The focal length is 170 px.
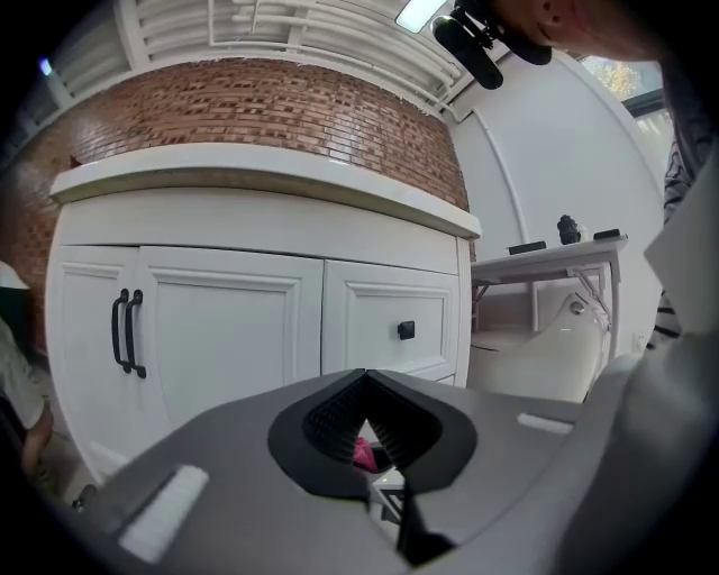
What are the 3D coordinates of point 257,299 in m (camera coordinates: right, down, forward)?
(-0.138, 0.018, 0.207)

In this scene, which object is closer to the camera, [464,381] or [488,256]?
[464,381]

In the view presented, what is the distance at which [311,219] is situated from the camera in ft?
0.793

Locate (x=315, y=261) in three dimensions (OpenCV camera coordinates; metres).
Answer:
(-0.066, -0.036, 0.239)

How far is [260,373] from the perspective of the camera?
19.8 cm

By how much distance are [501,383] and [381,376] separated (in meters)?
0.747

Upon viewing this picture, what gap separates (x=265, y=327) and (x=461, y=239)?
439 mm

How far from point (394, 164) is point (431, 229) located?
0.882 metres

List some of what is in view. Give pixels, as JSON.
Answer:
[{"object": "brick wall", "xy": [258, 112]}]

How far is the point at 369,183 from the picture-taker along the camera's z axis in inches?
9.36

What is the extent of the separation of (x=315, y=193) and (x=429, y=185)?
112.4 centimetres

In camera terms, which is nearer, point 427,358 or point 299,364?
point 299,364

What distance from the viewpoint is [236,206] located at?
0.657 ft

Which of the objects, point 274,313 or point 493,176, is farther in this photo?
point 493,176

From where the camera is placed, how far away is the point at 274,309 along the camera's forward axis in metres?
0.214

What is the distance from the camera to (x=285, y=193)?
228 millimetres

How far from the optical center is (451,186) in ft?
3.736

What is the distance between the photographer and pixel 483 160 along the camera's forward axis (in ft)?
3.390
